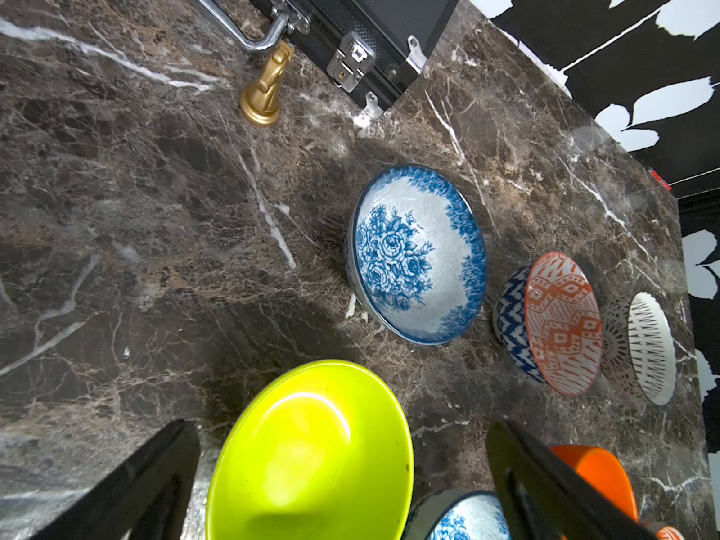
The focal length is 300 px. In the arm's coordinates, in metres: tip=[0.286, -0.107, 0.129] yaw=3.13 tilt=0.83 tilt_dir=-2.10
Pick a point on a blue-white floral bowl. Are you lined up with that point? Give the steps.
Blue-white floral bowl: at (414, 246)
Where the gripper would land if lowered vertically: (257, 385)
Error right in the picture ≈ 0.119 m
Error up in the picture ≈ 0.096 m
Picture right, in the arm's axes = (cos(yaw), sin(yaw)) = (cos(3.13), sin(3.13)) = (-1.000, 0.012)
Picture up, in the arm's axes = (-sin(yaw), cos(yaw)) = (-0.012, -1.000)
Move = error right · picture right + error up · picture up = 0.119 · (-1.000, 0.012) + 0.096 · (-0.012, -1.000) = (-0.120, -0.095) m
Target = tip + move = (0.286, -0.107) + (-0.120, -0.095) = (0.166, -0.202) m
Distance to move = √((-0.120)² + (-0.095)²) = 0.153 m
Lined up (within 0.02 m)? 0.153 ≥ 0.02, so no
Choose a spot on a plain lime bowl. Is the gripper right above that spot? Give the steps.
Plain lime bowl: at (312, 477)
Where the gripper would land if lowered vertically: (257, 385)
Error right in the picture ≈ 0.035 m
Error up in the picture ≈ -0.054 m
Picture right, in the arm's axes = (cos(yaw), sin(yaw)) = (cos(3.13), sin(3.13)) = (-1.000, 0.012)
Picture up, in the arm's axes = (-sin(yaw), cos(yaw)) = (-0.012, -1.000)
Move = error right · picture right + error up · picture up = 0.035 · (-1.000, 0.012) + (-0.054) · (-0.012, -1.000) = (-0.034, 0.054) m
Target = tip + move = (0.286, -0.107) + (-0.034, 0.054) = (0.252, -0.053) m
Distance to move = √((-0.034)² + 0.054²) = 0.064 m
Lined up (within 0.02 m)? 0.064 ≥ 0.02, so no
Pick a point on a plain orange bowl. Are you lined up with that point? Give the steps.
Plain orange bowl: at (597, 465)
Where the gripper would land if lowered vertically: (257, 385)
Error right in the picture ≈ 0.289 m
Error up in the picture ≈ -0.079 m
Picture right, in the arm's axes = (cos(yaw), sin(yaw)) = (cos(3.13), sin(3.13)) = (-1.000, 0.012)
Picture up, in the arm's axes = (-sin(yaw), cos(yaw)) = (-0.012, -1.000)
Move = error right · picture right + error up · picture up = 0.289 · (-1.000, 0.012) + (-0.079) · (-0.012, -1.000) = (-0.288, 0.082) m
Target = tip + move = (0.286, -0.107) + (-0.288, 0.082) = (-0.002, -0.025) m
Distance to move = √((-0.288)² + 0.082²) = 0.299 m
Lined up (within 0.02 m)? 0.299 ≥ 0.02, so no
